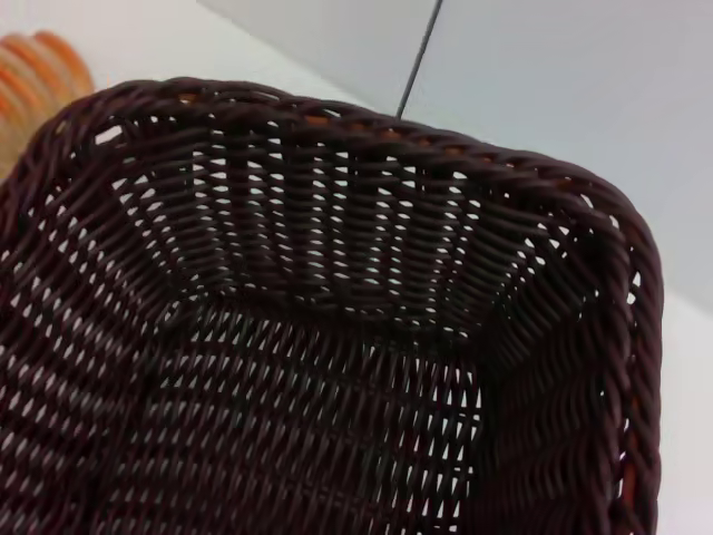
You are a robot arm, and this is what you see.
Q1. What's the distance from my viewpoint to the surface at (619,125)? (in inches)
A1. 15.0 inches

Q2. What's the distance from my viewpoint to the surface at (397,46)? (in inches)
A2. 16.7 inches

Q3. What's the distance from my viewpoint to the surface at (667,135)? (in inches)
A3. 14.6 inches

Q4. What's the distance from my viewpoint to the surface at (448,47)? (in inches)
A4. 16.0 inches

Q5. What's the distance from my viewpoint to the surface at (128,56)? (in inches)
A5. 18.0 inches

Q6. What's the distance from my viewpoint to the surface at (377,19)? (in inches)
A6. 16.5 inches

